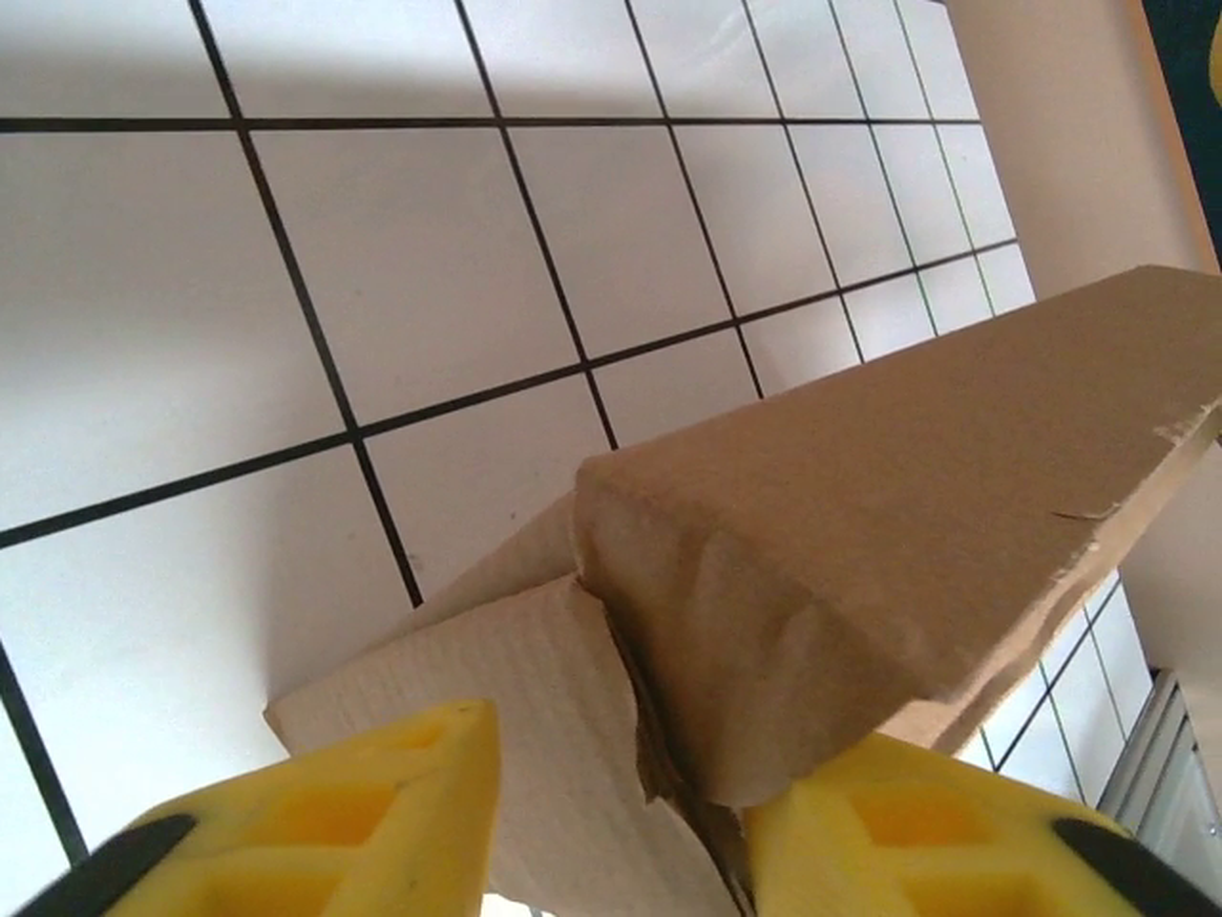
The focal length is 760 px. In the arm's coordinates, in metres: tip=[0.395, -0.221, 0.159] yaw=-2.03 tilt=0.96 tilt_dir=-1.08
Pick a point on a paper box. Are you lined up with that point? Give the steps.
Paper box: at (833, 562)
Spot straight below the gripper: (618, 738)
Gap right in the picture ~ 0.003 m
Gap up in the picture ~ 0.019 m
Picture right, in the arm's axes = (cos(yaw), sin(yaw)) = (cos(-2.03), sin(-2.03)) = (-0.443, -0.896)
Picture up, in the arm's axes = (-sin(yaw), cos(yaw)) = (0.896, -0.443)
Move = gap right * picture right + gap up * picture up = 0.003 * (-0.443, -0.896) + 0.019 * (0.896, -0.443) = (0.016, -0.011) m
Target = tip + move = (0.395, -0.221) + (0.016, -0.011) = (0.411, -0.232) m
Length of the move = sqrt(0.016**2 + (-0.011)**2) = 0.019 m
Lined up (within 0.02 m)? 0.019 < 0.02, so yes
